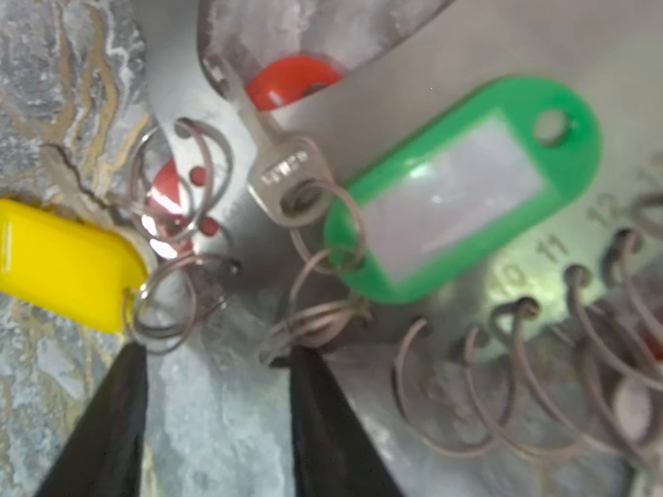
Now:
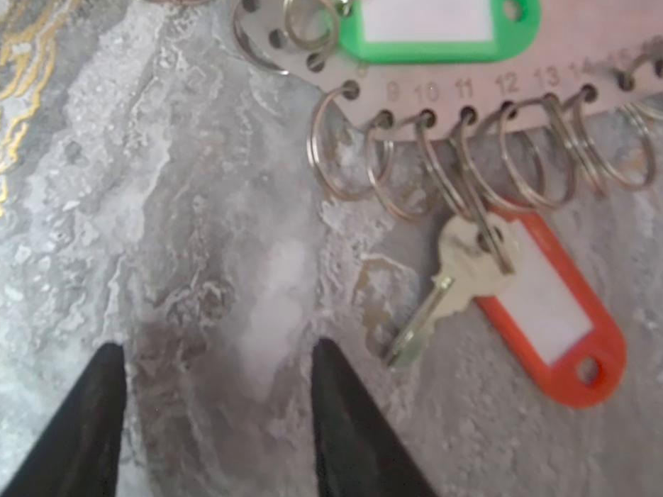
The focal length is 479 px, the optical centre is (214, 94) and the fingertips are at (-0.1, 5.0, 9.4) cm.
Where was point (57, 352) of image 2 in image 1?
out of view
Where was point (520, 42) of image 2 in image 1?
[587, 160]
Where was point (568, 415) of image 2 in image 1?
out of view
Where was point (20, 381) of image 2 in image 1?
out of view
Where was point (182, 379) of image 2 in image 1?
out of view
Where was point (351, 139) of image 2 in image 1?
[446, 374]
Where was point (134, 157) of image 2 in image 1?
[251, 461]
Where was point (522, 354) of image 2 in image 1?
out of view
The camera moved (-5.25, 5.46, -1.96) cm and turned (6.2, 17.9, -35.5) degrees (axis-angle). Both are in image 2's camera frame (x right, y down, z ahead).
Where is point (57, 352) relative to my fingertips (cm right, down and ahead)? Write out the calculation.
Same point in image 1: out of view, so can't triangulate
Depth ≈ 10.5 cm
Right of the camera ≈ -3.4 cm
Down from the camera ≈ 5.3 cm
Offset = (right, down, depth) − fingertips = (-3.4, 5.3, 10.5) − (-0.1, 5.0, 9.4) = (-3.3, 0.3, 1.1) cm
Between the fingers? maybe
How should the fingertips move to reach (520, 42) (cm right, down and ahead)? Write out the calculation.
Same point in image 1: (587, 160)
Lens distortion: small
With the camera's turn undone = (587, 160) rotated by (-6.2, -17.9, 35.5) degrees = (301, 340)
Shift in y = 340 − 42 = 298 px
Pixels from centre = 340 − 94 = 246 px
Depth = (focal length × move down − pixels from centre × move ahead) ÷ shift = (479 × 5.46 − 246 × (-1.96)) ÷ 298 = (2615.34 − (-482.16)) ÷ 298 = 3097.5 ÷ 298 = 10.4 cm
Right of the camera = (x − centre x) × depth ÷ focal length = (520 − 214) × 10.4 ÷ 479 = 6.6 cm
Down from the camera = (y − centre y) × depth ÷ focal length = (42 − 94) × 10.4 ÷ 479 = -1.1 cm
Offset = (right, down, depth) − fingertips = (6.6, -1.1, 10.4) − (-0.1, 5.0, 9.4) = (6.7, -6.1, 1.0) cm
Between the fingers? no
